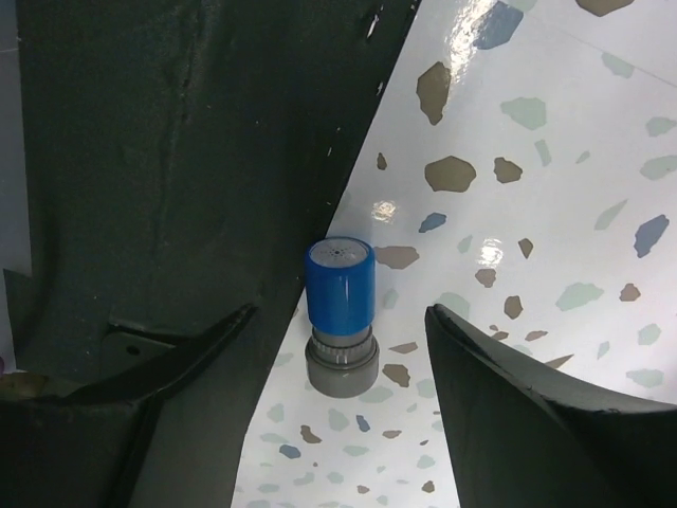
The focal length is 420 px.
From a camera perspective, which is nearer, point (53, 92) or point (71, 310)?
point (53, 92)

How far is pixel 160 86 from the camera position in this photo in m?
0.136

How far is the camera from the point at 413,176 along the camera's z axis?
156mm

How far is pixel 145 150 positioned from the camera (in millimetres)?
147

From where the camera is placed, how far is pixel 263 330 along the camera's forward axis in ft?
0.649

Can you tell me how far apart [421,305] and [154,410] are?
0.139m

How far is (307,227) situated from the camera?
0.166m

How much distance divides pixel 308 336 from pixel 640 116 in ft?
0.525

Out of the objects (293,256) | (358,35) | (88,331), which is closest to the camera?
(358,35)

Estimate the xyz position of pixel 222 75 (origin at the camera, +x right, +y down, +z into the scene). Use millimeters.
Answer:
(-40, -60, 134)

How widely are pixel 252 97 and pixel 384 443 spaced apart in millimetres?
208

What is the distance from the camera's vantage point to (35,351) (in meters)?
0.203

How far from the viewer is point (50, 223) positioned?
0.538 ft

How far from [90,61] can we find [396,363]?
0.178 m

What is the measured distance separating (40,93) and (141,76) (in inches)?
1.40

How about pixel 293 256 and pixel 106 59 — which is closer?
pixel 106 59

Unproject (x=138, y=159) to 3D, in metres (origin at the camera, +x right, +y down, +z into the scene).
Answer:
(-0.075, -0.037, 0.149)

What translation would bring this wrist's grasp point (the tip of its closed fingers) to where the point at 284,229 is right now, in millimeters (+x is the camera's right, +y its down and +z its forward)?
(-24, -30, 17)

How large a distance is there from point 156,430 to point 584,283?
0.179m

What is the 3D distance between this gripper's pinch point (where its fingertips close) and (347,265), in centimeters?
1.6

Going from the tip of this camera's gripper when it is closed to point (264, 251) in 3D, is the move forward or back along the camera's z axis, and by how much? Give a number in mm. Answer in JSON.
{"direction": "forward", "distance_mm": 22}

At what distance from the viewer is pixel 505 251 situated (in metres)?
0.174

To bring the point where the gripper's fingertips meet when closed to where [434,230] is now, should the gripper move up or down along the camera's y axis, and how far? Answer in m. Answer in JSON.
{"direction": "up", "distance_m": 0.030}

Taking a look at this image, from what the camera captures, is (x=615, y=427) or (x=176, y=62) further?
(x=176, y=62)

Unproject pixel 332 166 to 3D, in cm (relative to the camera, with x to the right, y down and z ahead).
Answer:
(-0.5, -3.4, 15.3)

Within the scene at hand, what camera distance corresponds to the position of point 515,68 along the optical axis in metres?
0.134

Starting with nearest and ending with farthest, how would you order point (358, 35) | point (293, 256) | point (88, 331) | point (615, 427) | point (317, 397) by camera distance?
point (615, 427)
point (358, 35)
point (293, 256)
point (88, 331)
point (317, 397)
